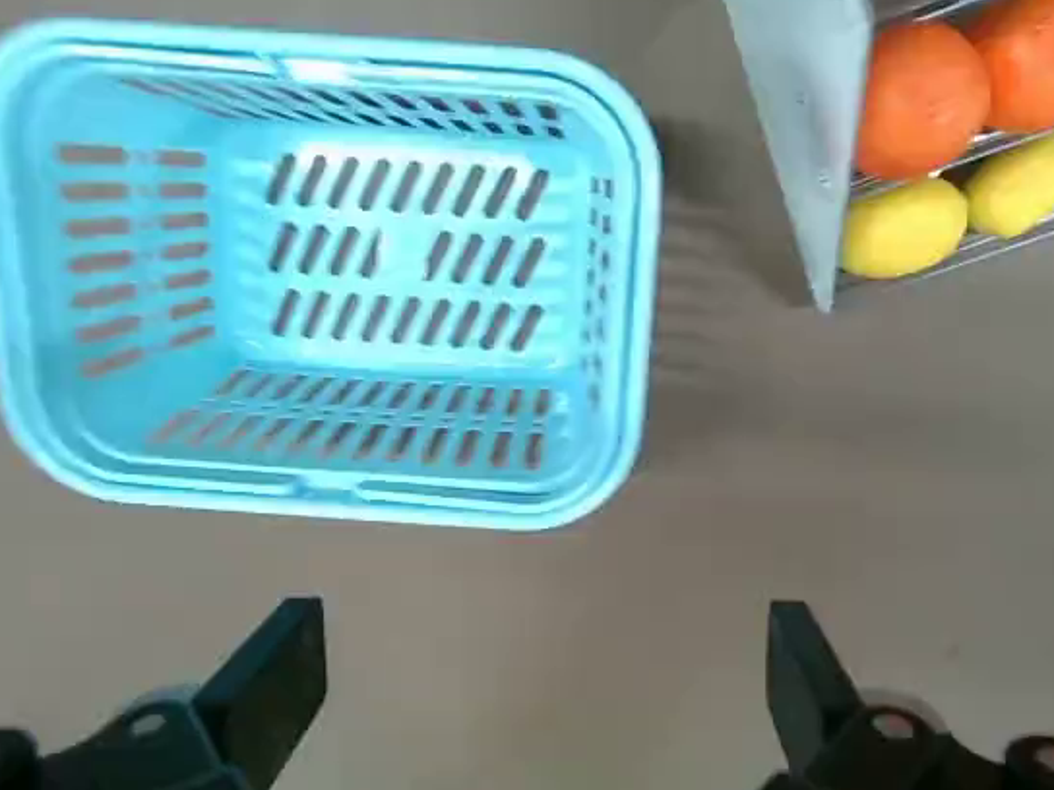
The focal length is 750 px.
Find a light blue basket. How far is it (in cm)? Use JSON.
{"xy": [312, 275], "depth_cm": 53.5}
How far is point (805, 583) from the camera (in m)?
0.59
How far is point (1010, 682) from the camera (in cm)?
61.0
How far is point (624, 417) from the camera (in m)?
0.37
